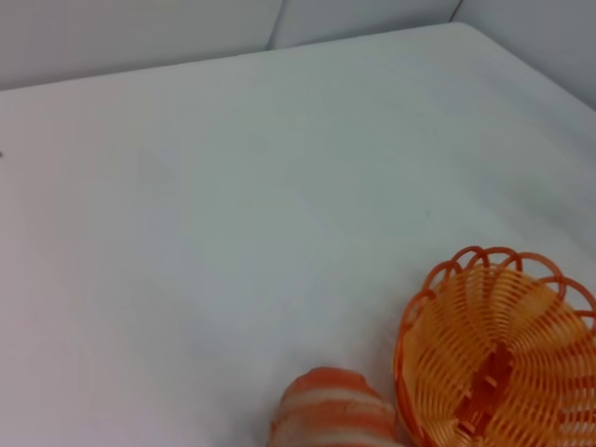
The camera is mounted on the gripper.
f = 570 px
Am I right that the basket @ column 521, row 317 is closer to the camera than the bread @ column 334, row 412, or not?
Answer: no
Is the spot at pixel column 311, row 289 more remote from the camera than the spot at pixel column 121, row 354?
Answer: yes
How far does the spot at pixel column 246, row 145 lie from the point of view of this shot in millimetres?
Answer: It's roughly 417 mm from the lens.
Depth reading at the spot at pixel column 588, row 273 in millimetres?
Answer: Approximately 453 mm.
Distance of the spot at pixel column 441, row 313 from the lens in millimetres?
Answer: 328 mm or so.
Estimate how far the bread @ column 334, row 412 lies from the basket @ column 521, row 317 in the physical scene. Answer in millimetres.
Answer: 172 mm
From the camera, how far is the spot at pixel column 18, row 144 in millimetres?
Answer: Its depth is about 338 mm.
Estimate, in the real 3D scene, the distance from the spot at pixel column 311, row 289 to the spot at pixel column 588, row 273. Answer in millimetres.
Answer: About 250 mm.
